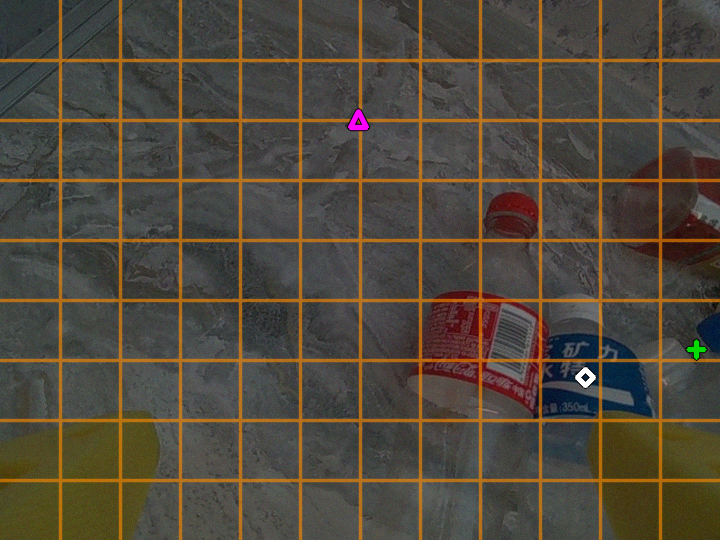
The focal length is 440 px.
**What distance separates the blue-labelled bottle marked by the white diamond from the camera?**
0.214 m

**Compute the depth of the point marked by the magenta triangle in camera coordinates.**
0.306 m

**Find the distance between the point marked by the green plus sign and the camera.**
0.310 m

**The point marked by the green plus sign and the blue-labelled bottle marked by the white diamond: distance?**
0.160 m

